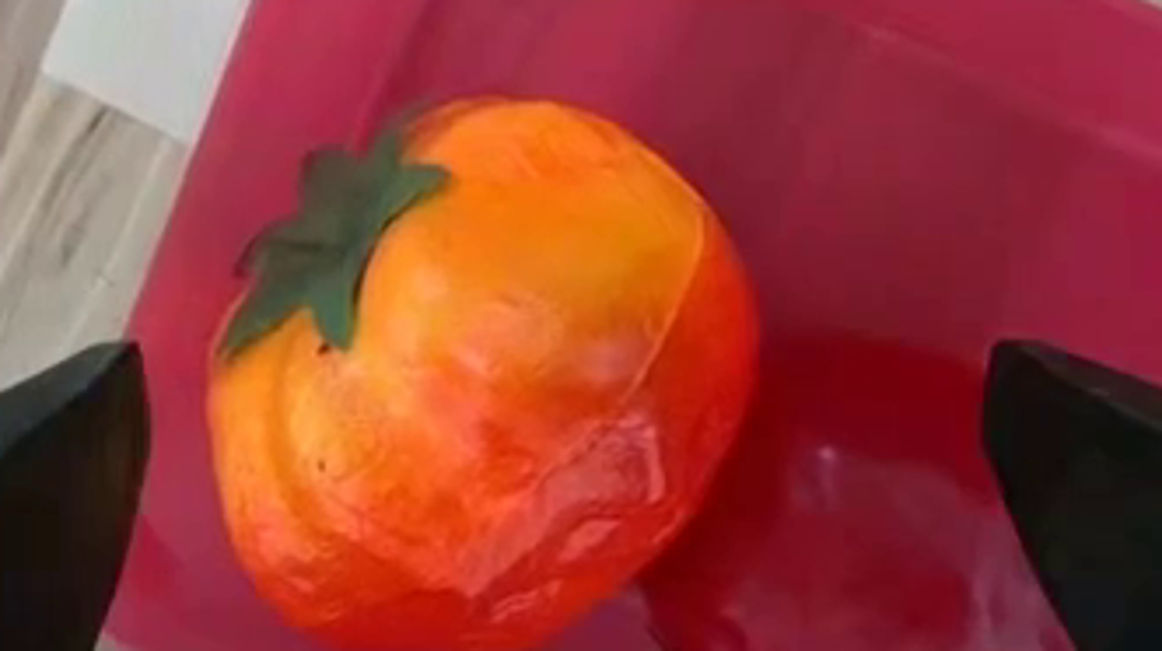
- How far from the orange tomato at (x=488, y=386) is the red basket at (x=1079, y=197)? Answer in a sentence.
- I get 12.8 centimetres.
- Not the length, the width: how wide is the orange tomato? Answer in a sentence.
- I'd say 6.3 centimetres.
- What's the depth of the orange tomato in this frame? Tell me briefly.
- Somewhere near 12.5 centimetres.
